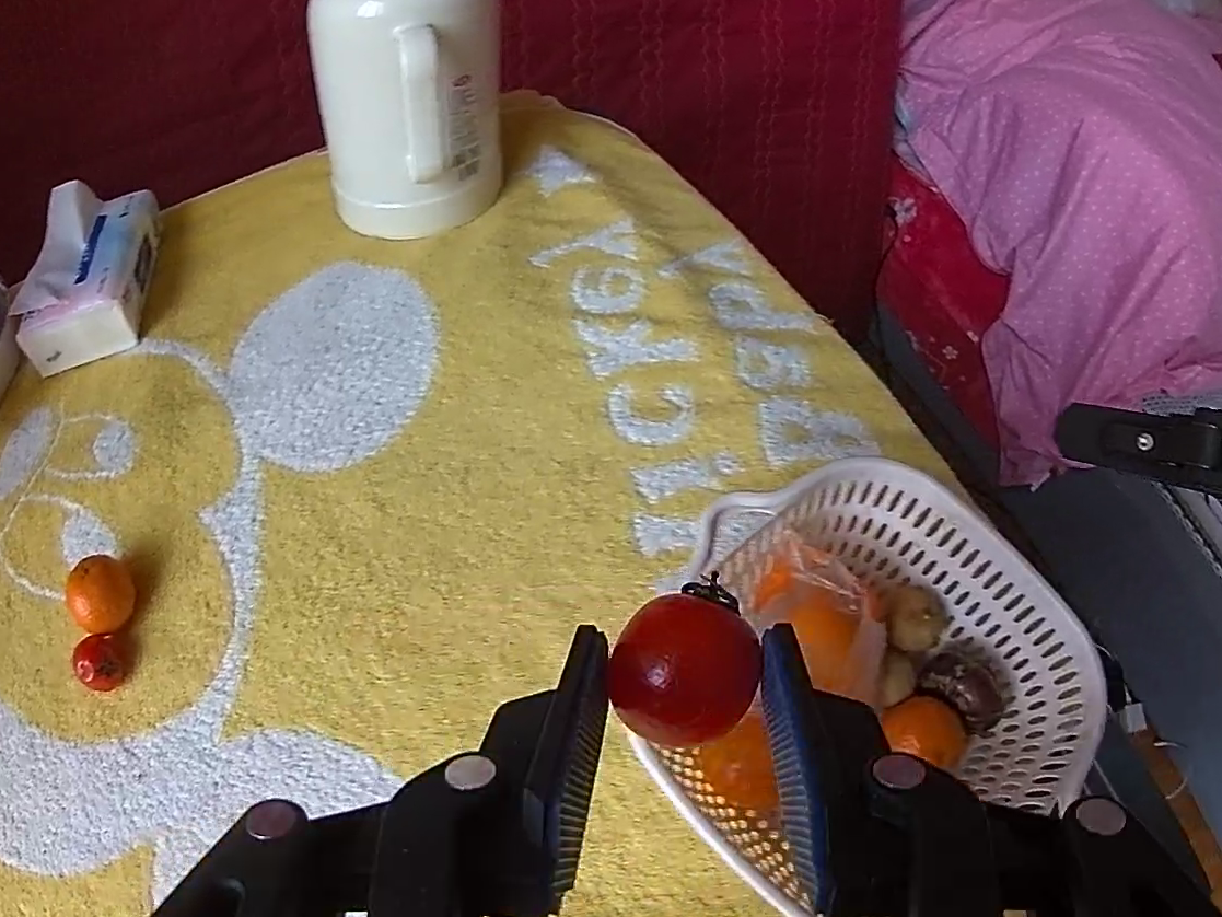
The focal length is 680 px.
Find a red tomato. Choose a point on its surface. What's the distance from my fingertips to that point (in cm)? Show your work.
Where the fingertips would meet: at (682, 649), depth ≈ 13.1 cm
Red tomato: at (683, 668), depth ≈ 11.4 cm
Ahead = object depth - fingertip depth = 11.4 - 13.1 = -1.7 cm
Right of the fingertips ≈ 0.0 cm
Down from the fingertips ≈ -0.1 cm
Distance = sqrt(ahead^2 + right^2 + down^2) = sqrt((-1.7)^2 + 0.0^2 + (-0.1)^2) = 1.7 cm
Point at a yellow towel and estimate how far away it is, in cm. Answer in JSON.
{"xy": [429, 496], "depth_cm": 31.2}
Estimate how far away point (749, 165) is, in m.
1.03
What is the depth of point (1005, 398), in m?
1.08
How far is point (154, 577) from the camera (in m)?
0.26
